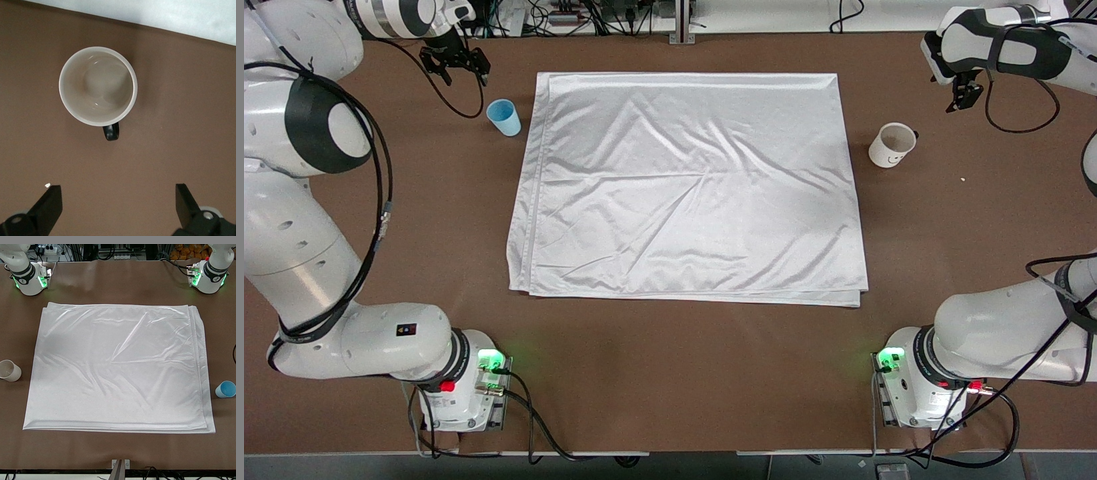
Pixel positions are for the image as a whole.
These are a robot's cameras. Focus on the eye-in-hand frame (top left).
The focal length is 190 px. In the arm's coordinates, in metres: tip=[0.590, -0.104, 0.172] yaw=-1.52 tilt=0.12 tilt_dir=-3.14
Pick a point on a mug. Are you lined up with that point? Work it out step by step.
Mug: at (98, 86)
Where the gripper would land: (125, 127)
Offset right in the image ≈ -0.042 m
Offset up in the image ≈ 0.070 m
Image right, in the arm's axes = (cos(yaw), sin(yaw)) = (cos(-1.52), sin(-1.52)) = (0.051, -0.999)
Image up, in the arm's axes = (-sin(yaw), cos(yaw)) = (0.999, 0.051)
Move = offset right × image right + offset up × image up = -0.042 × (0.051, -0.999) + 0.070 × (0.999, 0.051) = (0.068, 0.046) m
Target = tip + move = (0.590, -0.104) + (0.068, 0.046) = (0.658, -0.058) m
Length of the move = √(0.068² + 0.046²) = 0.082 m
Lined up (within 0.02 m)? 0.082 ≥ 0.02, so no
